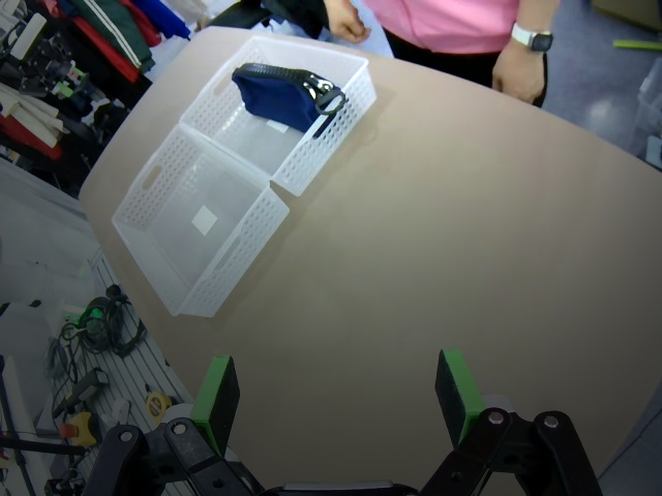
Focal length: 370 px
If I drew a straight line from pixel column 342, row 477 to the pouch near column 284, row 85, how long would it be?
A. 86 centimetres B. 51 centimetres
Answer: B. 51 centimetres
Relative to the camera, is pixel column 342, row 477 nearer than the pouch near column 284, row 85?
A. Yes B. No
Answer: A. Yes
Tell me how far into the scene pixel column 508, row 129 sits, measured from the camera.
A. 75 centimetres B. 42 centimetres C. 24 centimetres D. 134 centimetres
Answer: B. 42 centimetres
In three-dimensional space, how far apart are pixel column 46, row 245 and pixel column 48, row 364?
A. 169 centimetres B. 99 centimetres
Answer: B. 99 centimetres
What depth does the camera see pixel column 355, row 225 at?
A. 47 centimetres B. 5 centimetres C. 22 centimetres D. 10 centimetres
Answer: A. 47 centimetres
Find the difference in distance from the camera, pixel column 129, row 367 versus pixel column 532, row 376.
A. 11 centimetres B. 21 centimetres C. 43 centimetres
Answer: C. 43 centimetres
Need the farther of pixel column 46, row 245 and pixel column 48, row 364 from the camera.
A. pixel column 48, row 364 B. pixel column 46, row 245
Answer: B. pixel column 46, row 245
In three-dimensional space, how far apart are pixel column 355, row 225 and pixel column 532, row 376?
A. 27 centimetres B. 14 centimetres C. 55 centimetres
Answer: A. 27 centimetres
